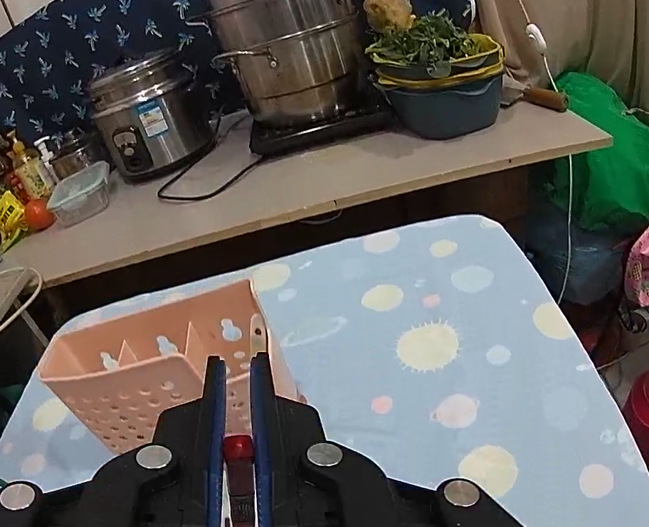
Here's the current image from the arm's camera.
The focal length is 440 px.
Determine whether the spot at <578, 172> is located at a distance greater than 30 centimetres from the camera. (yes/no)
yes

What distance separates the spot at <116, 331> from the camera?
33.7 centimetres

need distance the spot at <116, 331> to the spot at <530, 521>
36.2 centimetres

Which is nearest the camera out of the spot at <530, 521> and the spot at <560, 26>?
the spot at <530, 521>

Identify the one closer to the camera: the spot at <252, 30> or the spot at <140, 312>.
the spot at <140, 312>

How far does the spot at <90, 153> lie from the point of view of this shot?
100.9 centimetres

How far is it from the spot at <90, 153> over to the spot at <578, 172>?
114.8 centimetres

